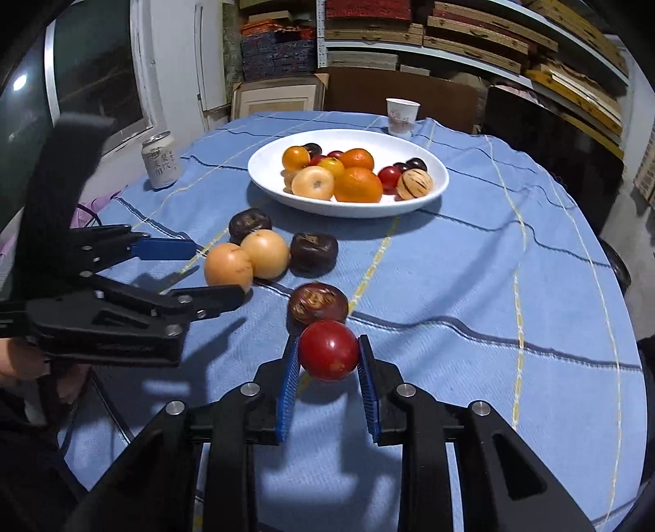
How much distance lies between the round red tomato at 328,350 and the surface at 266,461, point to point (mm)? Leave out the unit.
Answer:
78
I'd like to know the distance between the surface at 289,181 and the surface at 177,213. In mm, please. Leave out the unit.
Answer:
154
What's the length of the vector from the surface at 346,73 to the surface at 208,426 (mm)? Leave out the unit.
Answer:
1524
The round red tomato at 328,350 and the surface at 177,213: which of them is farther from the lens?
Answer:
surface at 177,213
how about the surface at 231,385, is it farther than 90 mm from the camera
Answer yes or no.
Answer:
Yes
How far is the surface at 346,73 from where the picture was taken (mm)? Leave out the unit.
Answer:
1033
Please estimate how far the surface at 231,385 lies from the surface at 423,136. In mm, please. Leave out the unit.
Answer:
585
